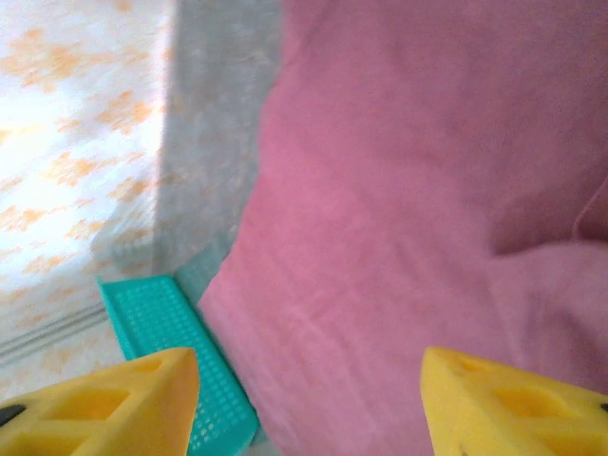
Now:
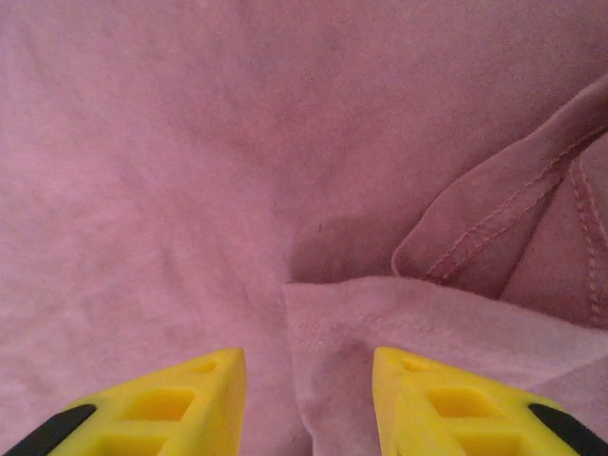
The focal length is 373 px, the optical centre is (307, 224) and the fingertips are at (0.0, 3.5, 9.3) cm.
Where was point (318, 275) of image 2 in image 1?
[518, 249]
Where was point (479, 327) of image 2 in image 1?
out of view
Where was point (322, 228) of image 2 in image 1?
[510, 207]
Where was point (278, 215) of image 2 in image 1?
[470, 203]
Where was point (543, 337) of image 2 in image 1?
out of view
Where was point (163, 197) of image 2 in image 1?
[387, 205]
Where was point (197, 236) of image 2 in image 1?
[414, 229]
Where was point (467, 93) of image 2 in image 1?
out of view
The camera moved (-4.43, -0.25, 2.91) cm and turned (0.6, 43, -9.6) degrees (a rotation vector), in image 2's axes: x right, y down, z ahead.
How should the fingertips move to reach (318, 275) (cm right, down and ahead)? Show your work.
In image 1: (518, 249)
Lens distortion: small
Without the rotation = (518, 249) rotated by (-0.6, -43, 9.6) degrees = (212, 259)
Shift in x = 212 - 318 = -106 px
Pixels from centre = 212 - 307 = -95 px
Depth = (focal length · move right - pixels from centre · move ahead) / shift = (373 · (-4.43) - (-95) · 2.91) / (-106) = (-1652.39 - (-276.45)) / (-106) = -1375.94 / (-106) = 13.0 cm
Right of the camera = (x - centre x) · depth / focal length = (318 - 307) · 13.0 / 373 = 0.4 cm
Down from the camera = (y - centre y) · depth / focal length = (275 - 224) · 13.0 / 373 = 1.8 cm
Offset = (right, down, depth) - fingertips = (0.4, 1.8, 13.0) - (0.0, 3.5, 9.3) = (0.4, -1.7, 3.7) cm
If I closed now, would that point be between the fingertips? no
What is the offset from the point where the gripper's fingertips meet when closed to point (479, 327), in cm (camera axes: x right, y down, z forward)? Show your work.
In image 1: out of view, so can't triangulate
Estimated depth ≈ 10.6 cm
Right of the camera = (x - centre x) · depth / focal length = (479 - 307) · 10.6 / 373 = 4.9 cm
Down from the camera = (y - centre y) · depth / focal length = (327 - 224) · 10.6 / 373 = 2.9 cm
Offset = (right, down, depth) - fingertips = (4.9, 2.9, 10.6) - (0.0, 3.5, 9.3) = (4.9, -0.6, 1.3) cm
If I closed now, would that point be between the fingertips? maybe
